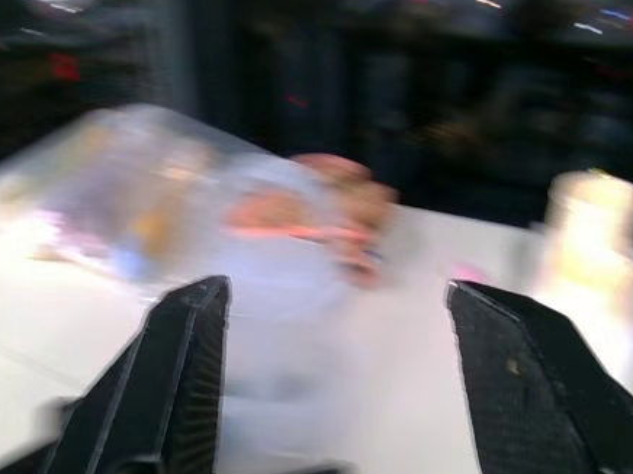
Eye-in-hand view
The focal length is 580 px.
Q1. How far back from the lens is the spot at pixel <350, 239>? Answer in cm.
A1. It's roughly 54 cm from the lens.

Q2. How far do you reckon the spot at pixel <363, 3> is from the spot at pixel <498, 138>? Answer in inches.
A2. Roughly 13 in in a straight line.

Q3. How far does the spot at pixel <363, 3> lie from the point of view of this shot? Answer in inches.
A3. 41 in, roughly.

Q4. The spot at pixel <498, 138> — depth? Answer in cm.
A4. Around 104 cm.

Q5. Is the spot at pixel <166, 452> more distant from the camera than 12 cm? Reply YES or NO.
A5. NO.

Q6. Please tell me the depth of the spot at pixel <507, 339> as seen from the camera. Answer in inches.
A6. The spot at pixel <507, 339> sits about 3 in away.

